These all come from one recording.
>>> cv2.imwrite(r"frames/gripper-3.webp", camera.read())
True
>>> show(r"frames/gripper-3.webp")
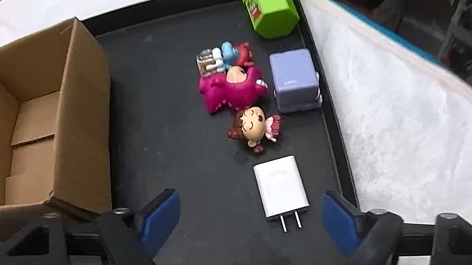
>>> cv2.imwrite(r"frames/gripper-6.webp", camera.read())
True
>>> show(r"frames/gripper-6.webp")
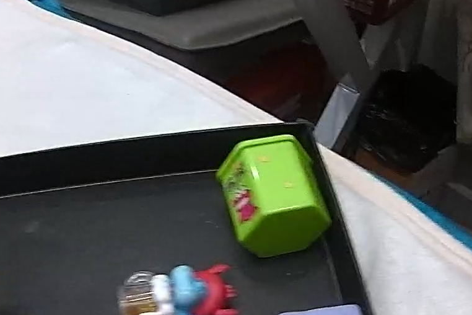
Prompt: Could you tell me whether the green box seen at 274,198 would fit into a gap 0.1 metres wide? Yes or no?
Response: yes

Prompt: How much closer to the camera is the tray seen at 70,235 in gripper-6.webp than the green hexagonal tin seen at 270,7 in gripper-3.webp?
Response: 0.043 metres

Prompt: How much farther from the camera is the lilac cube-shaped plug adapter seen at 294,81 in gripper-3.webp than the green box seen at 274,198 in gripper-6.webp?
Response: 0.042 metres

